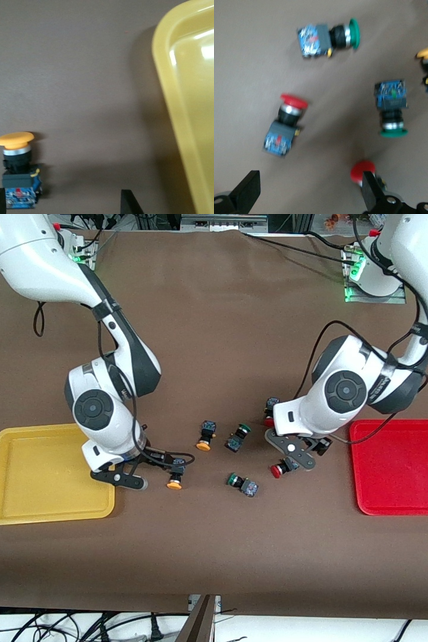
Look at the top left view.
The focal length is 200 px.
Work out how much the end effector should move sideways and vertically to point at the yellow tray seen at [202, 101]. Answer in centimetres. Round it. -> About 14 centimeters right and 8 centimeters up.
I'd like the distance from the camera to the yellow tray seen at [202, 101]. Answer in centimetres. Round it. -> Its depth is about 20 centimeters.
